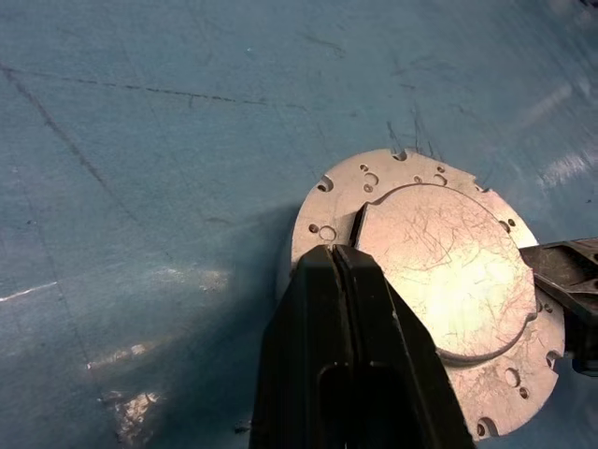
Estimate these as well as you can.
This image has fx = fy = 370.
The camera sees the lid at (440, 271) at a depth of eleven centimetres.
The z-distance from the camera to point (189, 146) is fourteen centimetres.
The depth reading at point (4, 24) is twelve centimetres.
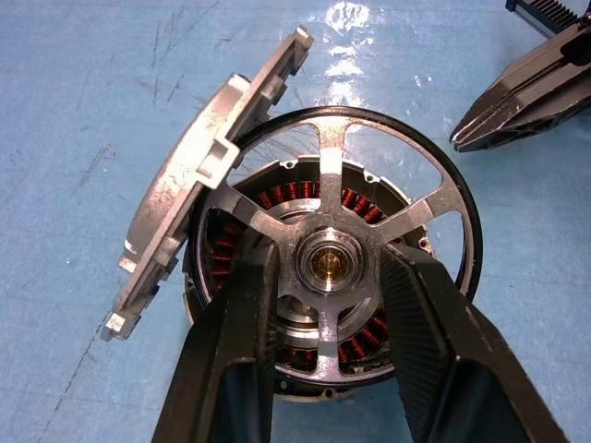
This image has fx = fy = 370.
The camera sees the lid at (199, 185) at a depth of nine centimetres.
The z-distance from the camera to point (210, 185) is nine centimetres.
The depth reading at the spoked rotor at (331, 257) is eleven centimetres.
